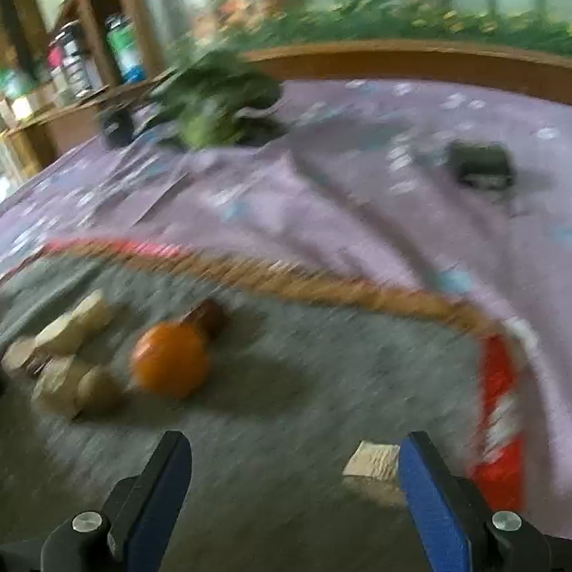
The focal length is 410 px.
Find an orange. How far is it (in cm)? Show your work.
Pixel: (170, 363)
Opposite edges: (169, 322), (169, 396)
Size in pixels = 396 - 322 = 74 px
True size ~ 3.2 cm
Depth = focal length * true size / size in pixels = 410 * 3.2 / 74 = 17.7 cm
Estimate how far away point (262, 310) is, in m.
0.21
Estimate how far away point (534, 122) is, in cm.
35.4
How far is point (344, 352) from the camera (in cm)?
18.3
